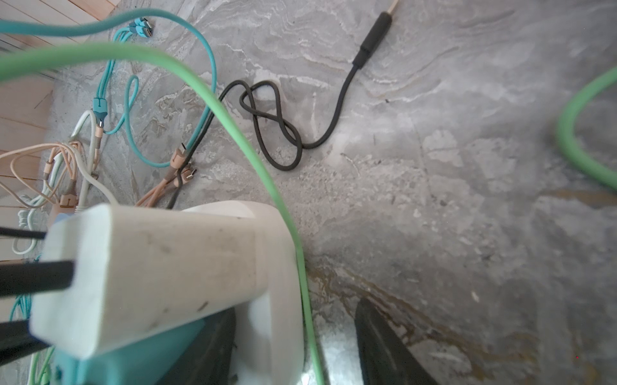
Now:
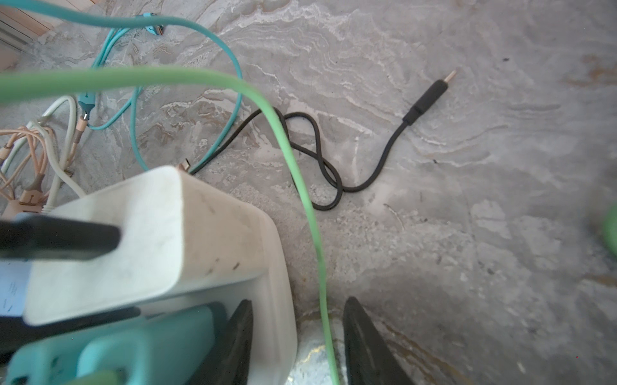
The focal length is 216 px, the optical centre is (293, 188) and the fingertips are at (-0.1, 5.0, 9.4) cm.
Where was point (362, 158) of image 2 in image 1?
[319, 112]
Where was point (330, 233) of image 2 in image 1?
[294, 190]
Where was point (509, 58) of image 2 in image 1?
out of view
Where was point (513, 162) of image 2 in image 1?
[464, 84]
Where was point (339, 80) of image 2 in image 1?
[297, 39]
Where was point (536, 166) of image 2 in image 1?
[488, 84]
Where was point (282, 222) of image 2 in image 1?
[254, 187]
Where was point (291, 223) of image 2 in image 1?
[262, 187]
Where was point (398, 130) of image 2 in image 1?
[349, 76]
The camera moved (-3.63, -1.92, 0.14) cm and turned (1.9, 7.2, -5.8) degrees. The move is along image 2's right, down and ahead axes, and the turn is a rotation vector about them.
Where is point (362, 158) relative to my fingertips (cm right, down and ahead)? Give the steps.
Same point in image 1: (319, 112)
Lens distortion: small
Corrected for the turn = (319, 112) rotated by (-1.9, -7.2, 5.8) degrees = (299, 122)
Parallax in x = 299 − 362 = -63 px
Pixels from centre = 299 − 293 = 6 px
Depth = (focal length × move right − pixels from centre × move ahead) ÷ parallax = (216 × (-3.63) − 6 × 0.14) ÷ (-63) = (-784.08 − 0.84) ÷ (-63) = -784.92 ÷ (-63) = 12.5 cm
Right of the camera = (x − centre x) × depth ÷ focal length = (362 − 293) × 12.5 ÷ 216 = 4.0 cm
Down from the camera = (y − centre y) × depth ÷ focal length = (158 − 188) × 12.5 ÷ 216 = -1.7 cm
From the fingertips = (right, down, depth) − fingertips = (4.0, -1.7, 12.5) − (-0.1, 5.0, 9.4) = (4.1, -6.7, 3.1) cm
Is that point where the fingertips would close? no
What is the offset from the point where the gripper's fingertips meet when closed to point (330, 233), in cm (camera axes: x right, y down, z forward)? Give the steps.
Same point in image 1: (294, 190)
Lens distortion: small
Corrected for the turn = (294, 190) rotated by (-1.9, -7.2, 5.8) degrees = (266, 196)
Parallax in x = 266 − 330 = -64 px
Pixels from centre = 266 − 293 = -27 px
Depth = (focal length × move right − pixels from centre × move ahead) ÷ parallax = (216 × (-3.63) − (-27) × 0.14) ÷ (-64) = (-784.08 − (-3.78)) ÷ (-64) = -780.3 ÷ (-64) = 12.2 cm
Right of the camera = (x − centre x) × depth ÷ focal length = (330 − 293) × 12.2 ÷ 216 = 2.1 cm
Down from the camera = (y − centre y) × depth ÷ focal length = (233 − 188) × 12.2 ÷ 216 = 2.5 cm
From the fingertips = (right, down, depth) − fingertips = (2.1, 2.5, 12.2) − (-0.1, 5.0, 9.4) = (2.2, -2.5, 2.8) cm
Is that point where the fingertips would close? no
